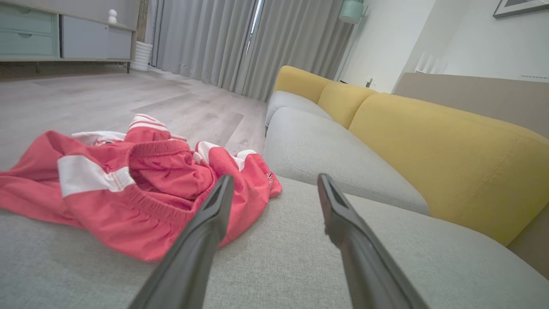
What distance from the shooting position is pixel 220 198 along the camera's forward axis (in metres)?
0.086

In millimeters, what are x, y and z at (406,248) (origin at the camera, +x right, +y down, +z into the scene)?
(215, 138, 336)

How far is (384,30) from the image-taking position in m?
2.208

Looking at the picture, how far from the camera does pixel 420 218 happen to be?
48.4 centimetres

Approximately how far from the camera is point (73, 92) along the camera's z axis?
146.1 centimetres

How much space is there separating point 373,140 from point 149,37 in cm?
362.3

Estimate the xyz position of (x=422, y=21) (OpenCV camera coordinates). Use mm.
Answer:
(1168, -1129, 1594)

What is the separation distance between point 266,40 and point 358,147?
2.970 m

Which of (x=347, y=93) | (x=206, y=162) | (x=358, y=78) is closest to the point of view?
(x=206, y=162)

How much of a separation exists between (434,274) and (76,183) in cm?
45.3

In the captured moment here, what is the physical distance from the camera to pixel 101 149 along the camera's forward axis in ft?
0.679

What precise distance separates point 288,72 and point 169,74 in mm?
1930

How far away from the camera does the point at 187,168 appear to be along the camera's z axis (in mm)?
249

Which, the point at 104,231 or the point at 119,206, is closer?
the point at 104,231

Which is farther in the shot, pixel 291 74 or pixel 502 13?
pixel 291 74

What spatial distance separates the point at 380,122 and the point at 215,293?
1.328 m

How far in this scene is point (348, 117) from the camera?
1.715m

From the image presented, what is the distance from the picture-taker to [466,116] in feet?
2.571

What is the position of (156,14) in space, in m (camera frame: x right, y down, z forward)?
(-1.774, -2.256, 3.062)

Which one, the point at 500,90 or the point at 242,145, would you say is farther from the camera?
the point at 242,145

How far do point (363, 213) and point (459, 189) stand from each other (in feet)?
1.721

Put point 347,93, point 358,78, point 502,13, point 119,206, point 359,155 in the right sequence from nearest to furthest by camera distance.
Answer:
point 119,206 → point 359,155 → point 502,13 → point 347,93 → point 358,78

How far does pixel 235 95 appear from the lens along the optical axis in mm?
3288
